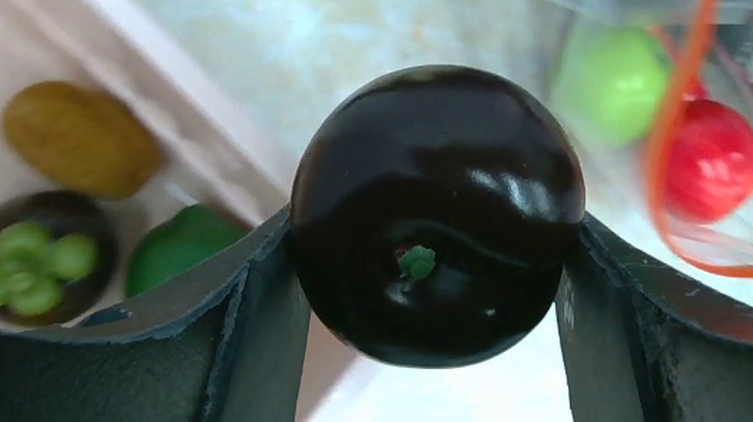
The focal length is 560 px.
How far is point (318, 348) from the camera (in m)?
0.237
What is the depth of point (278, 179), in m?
0.208
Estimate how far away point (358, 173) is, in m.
0.107
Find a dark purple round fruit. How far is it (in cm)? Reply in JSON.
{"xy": [438, 212], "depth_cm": 10.5}
